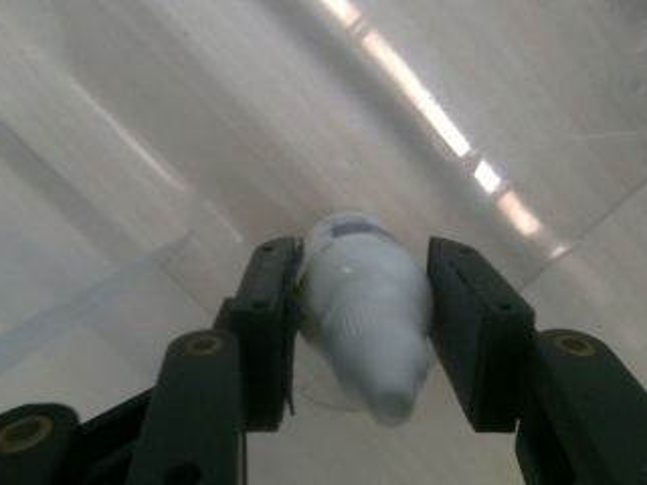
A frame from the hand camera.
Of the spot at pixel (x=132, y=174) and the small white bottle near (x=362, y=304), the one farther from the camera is the spot at pixel (x=132, y=174).
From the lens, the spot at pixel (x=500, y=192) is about 14.4 cm away.
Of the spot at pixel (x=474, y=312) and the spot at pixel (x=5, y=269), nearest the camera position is the spot at pixel (x=474, y=312).
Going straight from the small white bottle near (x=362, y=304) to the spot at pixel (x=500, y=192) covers 9.0 cm.
